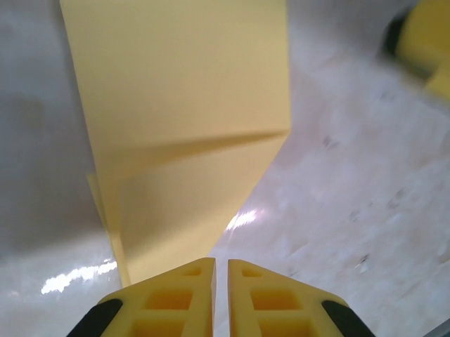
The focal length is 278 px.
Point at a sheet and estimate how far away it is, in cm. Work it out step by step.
Pixel: (183, 105)
Opposite edges: (90, 144), (290, 105)
Size in pixels = sqrt((290 - 90)**2 + (144 - 105)**2) = 204 px
Physical size ~ 9.9 cm
Depth = focal length * physical size / size in pixels = 278 * 9.9 / 204 = 13.5 cm
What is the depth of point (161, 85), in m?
0.12
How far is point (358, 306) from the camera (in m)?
0.20
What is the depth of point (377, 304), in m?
0.21
